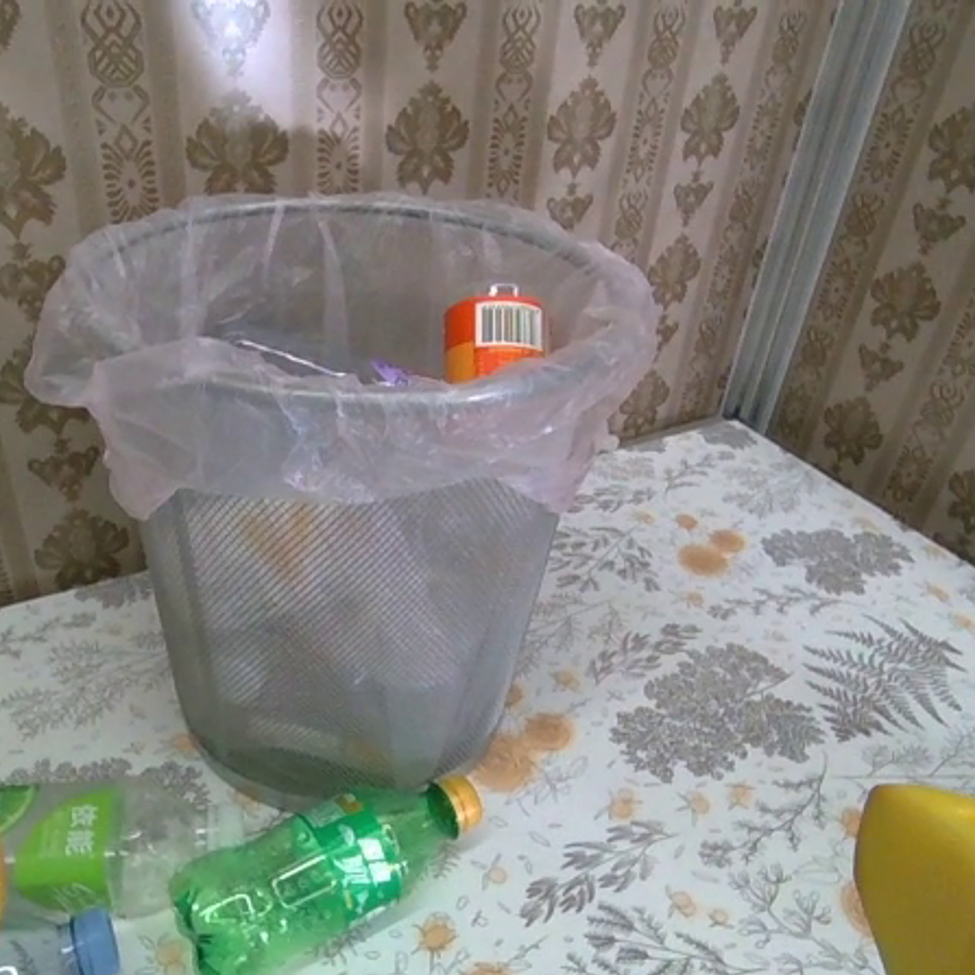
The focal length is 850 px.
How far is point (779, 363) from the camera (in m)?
0.902
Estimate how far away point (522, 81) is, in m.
0.615
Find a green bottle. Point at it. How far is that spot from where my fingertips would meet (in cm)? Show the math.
Where the fingertips would meet: at (422, 835), depth ≈ 9.4 cm
Green bottle: at (265, 899), depth ≈ 39.0 cm
Forward = object depth - fingertip depth = 39.0 - 9.4 = 29.6 cm
Right of the fingertips ≈ -6.7 cm
Down from the fingertips ≈ 13.8 cm
Straight-line distance = √(forward² + right² + down²) = √(29.6² + (-6.7)² + 13.8²) = 33.3 cm
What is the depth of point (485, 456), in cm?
32.6
